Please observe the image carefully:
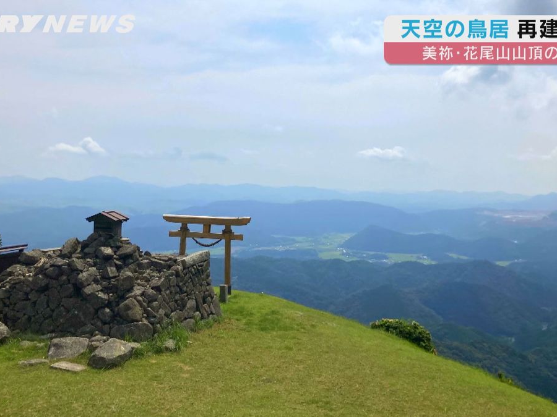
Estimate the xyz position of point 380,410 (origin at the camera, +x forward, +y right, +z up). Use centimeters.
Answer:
(1422, 343, -680)

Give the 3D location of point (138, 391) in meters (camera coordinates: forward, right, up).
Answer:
(14.87, -4.66, -6.14)

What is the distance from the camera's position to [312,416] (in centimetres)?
1338

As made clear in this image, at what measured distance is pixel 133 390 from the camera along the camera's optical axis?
14.9m

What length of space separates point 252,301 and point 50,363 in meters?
13.5

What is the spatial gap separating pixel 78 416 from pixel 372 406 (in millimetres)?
9173

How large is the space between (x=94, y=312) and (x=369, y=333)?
15023 mm

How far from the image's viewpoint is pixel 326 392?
1544 centimetres

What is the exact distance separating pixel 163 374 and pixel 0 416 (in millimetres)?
4988

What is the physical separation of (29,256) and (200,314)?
358 inches

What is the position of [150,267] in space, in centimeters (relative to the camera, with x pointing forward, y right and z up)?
(2202, -630, -296)

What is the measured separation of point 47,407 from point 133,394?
7.91 feet

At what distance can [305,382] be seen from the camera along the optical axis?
1636 centimetres

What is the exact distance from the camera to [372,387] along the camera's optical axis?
16.2m

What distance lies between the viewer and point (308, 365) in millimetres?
18188

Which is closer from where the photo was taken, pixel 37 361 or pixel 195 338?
pixel 37 361

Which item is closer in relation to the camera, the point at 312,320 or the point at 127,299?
the point at 127,299

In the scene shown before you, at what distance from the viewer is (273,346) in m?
20.4

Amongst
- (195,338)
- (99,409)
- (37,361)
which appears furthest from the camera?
(195,338)

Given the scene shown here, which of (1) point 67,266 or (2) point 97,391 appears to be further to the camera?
(1) point 67,266

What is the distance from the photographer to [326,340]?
21913mm

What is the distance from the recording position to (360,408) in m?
14.3

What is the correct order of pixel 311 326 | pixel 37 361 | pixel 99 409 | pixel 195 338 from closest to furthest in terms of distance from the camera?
pixel 99 409
pixel 37 361
pixel 195 338
pixel 311 326
